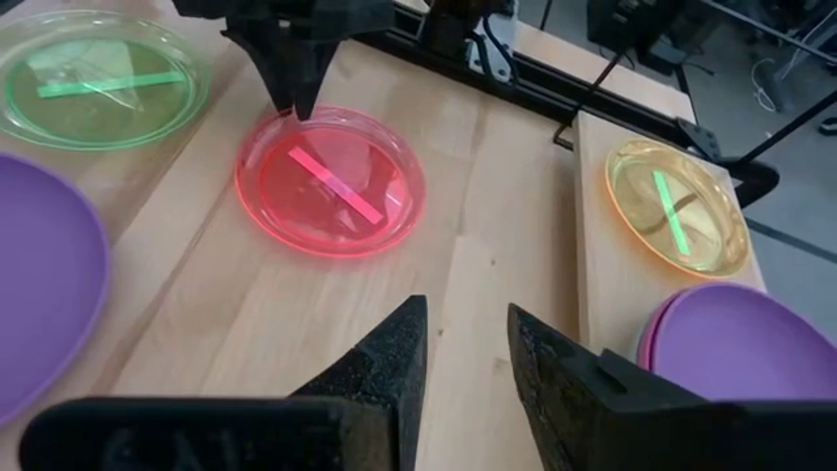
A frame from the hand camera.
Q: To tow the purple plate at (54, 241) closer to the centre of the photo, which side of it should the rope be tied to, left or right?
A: right
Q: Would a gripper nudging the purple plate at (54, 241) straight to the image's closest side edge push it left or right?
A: left
